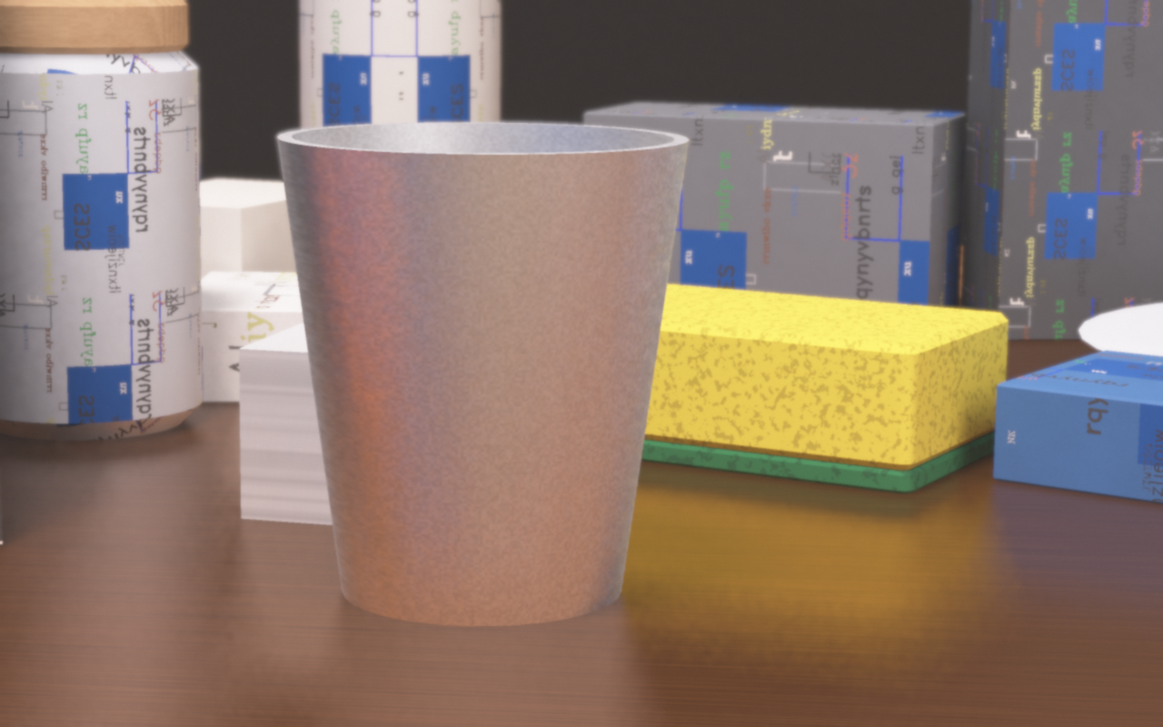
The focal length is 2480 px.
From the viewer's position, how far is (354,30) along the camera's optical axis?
105.6cm

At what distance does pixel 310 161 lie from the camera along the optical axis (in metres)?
0.499

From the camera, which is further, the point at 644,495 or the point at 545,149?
the point at 644,495

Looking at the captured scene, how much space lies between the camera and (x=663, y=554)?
573 mm

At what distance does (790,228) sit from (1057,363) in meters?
0.110

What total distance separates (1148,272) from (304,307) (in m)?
0.453

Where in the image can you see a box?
(815,199)

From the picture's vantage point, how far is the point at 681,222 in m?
0.903

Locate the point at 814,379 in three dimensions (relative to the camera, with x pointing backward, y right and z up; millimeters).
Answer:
(-646, 61, -4)

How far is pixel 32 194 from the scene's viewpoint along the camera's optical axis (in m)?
0.679

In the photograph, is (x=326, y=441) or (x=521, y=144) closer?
(x=326, y=441)

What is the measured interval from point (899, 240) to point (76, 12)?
1.073ft

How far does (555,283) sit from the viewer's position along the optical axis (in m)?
0.493

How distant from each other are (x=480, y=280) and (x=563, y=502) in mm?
52

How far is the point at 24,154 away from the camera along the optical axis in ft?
2.224

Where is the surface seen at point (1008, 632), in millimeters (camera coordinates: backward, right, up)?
(-512, 88, -55)

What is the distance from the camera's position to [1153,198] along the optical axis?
2.901 ft

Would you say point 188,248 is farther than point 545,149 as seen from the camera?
Yes
